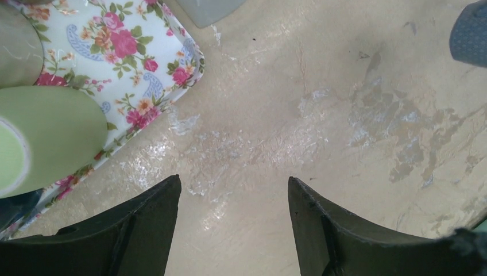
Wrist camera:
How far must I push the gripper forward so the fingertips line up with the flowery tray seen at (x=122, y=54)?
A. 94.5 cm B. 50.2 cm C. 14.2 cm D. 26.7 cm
C.
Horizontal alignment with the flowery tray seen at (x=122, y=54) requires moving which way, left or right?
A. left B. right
A.
